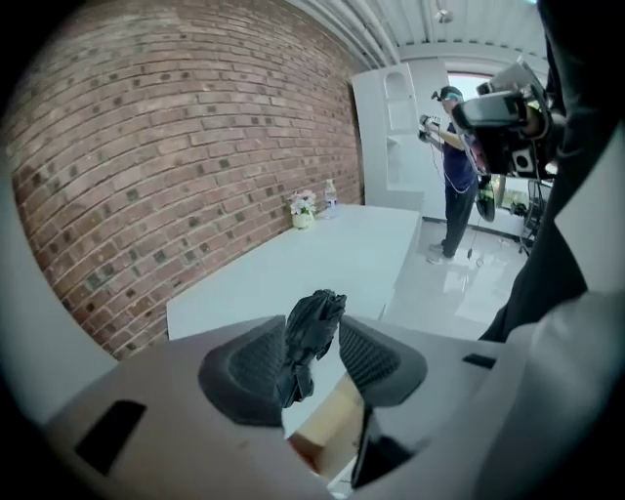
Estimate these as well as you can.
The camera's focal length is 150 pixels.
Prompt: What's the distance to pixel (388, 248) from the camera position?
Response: about 0.52 m

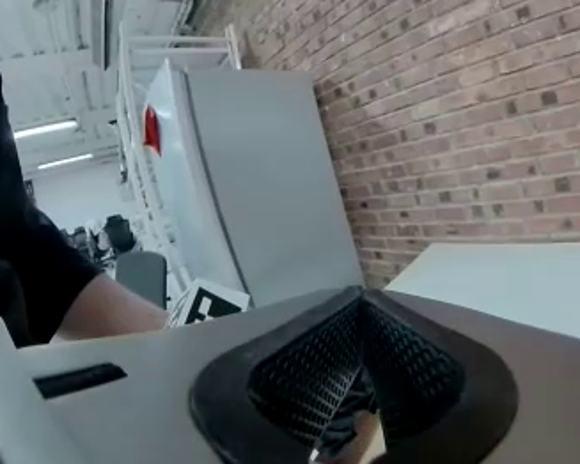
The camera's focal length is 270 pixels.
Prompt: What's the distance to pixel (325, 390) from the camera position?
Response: about 0.10 m

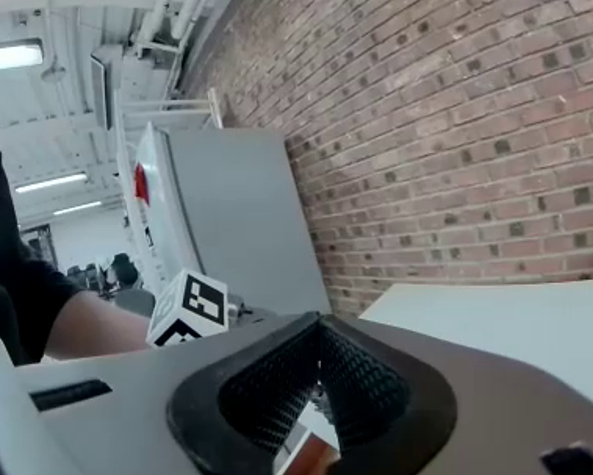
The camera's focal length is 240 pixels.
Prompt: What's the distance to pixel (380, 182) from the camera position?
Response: about 0.77 m

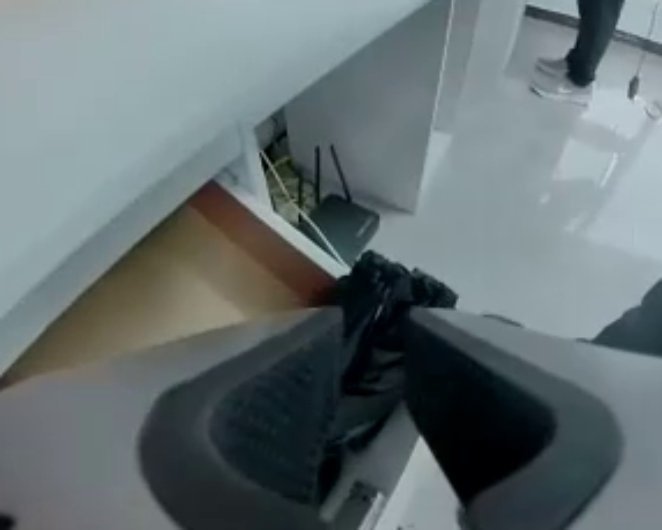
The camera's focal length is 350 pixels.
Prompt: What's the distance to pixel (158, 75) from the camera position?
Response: about 0.16 m

